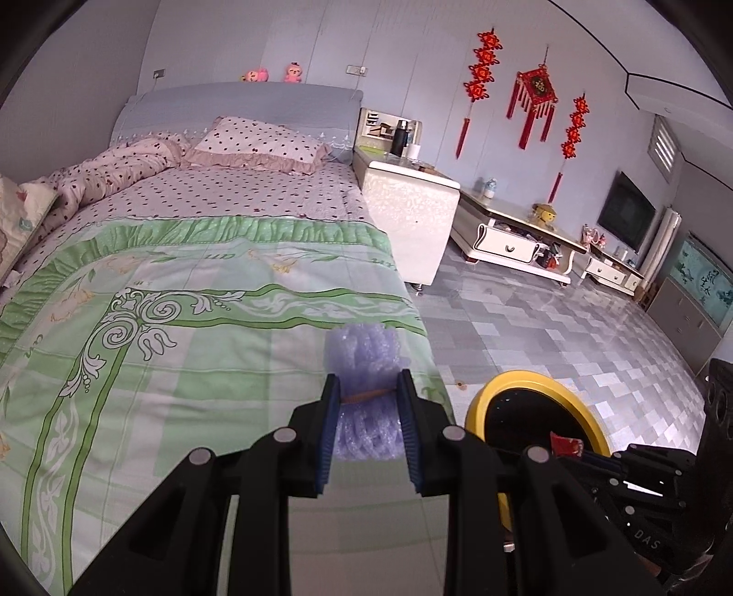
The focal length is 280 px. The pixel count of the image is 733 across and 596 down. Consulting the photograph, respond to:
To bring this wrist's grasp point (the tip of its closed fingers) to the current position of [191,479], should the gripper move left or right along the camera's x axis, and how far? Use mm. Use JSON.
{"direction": "left", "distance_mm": 47}

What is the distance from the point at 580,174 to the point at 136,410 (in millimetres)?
3709

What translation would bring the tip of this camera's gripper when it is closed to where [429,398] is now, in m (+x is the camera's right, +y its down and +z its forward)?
(0.082, 0.076, 0.215)

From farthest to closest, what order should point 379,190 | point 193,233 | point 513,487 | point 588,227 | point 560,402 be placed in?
point 588,227 → point 379,190 → point 193,233 → point 560,402 → point 513,487

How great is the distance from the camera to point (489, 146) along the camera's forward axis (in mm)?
2048

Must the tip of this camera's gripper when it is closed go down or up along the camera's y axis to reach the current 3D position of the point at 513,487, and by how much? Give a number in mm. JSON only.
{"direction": "down", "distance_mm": 17}

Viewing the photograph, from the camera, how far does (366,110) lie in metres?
1.651

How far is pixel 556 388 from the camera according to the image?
0.376 meters

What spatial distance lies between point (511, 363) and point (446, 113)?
201.3 centimetres

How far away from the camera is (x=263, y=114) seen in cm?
145.6

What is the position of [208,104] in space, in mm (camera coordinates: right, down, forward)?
(-1118, -1466, 1345)

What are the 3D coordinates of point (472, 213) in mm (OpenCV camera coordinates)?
(836, -779, 2025)

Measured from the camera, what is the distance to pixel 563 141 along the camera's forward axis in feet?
6.452

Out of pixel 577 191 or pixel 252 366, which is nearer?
pixel 252 366

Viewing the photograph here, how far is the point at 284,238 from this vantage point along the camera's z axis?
24.76 inches

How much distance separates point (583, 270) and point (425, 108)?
104.36 inches

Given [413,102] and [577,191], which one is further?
[577,191]

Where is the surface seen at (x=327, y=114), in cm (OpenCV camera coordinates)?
(-26.7, -134.8, 156.7)

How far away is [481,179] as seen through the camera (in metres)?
2.249

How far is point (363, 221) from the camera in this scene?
812 mm

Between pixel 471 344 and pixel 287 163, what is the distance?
130.2 centimetres

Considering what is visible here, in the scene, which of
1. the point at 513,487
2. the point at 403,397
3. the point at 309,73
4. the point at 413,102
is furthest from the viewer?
the point at 413,102

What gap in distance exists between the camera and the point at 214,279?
464 mm

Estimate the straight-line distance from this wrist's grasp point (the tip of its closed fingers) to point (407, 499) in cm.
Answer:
18.5

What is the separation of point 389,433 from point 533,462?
65mm

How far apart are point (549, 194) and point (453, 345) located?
240.4cm

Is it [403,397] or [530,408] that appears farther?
[530,408]
